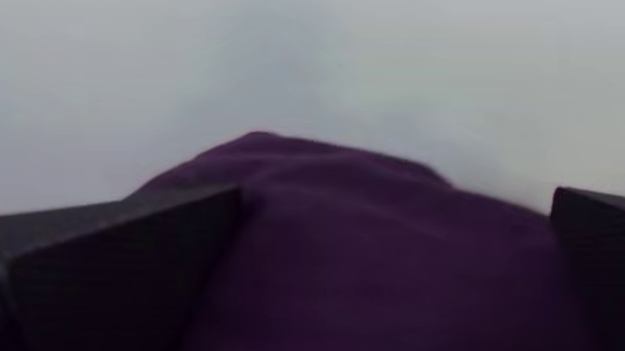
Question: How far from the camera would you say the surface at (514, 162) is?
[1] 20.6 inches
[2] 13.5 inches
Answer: [2] 13.5 inches

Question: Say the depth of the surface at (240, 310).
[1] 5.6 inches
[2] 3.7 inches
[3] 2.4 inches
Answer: [2] 3.7 inches

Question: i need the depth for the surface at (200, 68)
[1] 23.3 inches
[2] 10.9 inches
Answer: [2] 10.9 inches

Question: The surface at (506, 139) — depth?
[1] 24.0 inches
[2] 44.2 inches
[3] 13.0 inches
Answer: [3] 13.0 inches

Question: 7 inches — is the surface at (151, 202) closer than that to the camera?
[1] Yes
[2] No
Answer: [1] Yes

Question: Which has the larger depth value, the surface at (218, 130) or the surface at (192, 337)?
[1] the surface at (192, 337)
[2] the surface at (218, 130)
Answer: [2] the surface at (218, 130)

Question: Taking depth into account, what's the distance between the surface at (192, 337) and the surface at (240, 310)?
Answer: 0.4 inches

